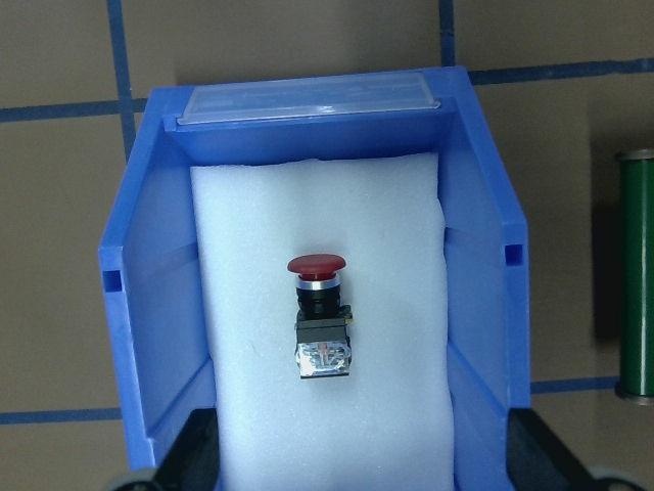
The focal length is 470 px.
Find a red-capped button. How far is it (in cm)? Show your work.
Position in the image: (314, 266)
Edge pixels: (287, 267), (343, 267)
Size in the image = 343 - 287 = 56 px
Physical size ≈ 3.6 cm
Depth = focal length · physical size / size in the image = 470 · 3.6 / 56 = 30.2 cm
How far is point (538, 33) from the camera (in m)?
0.34
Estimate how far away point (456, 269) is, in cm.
30.3
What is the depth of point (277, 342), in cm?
33.9
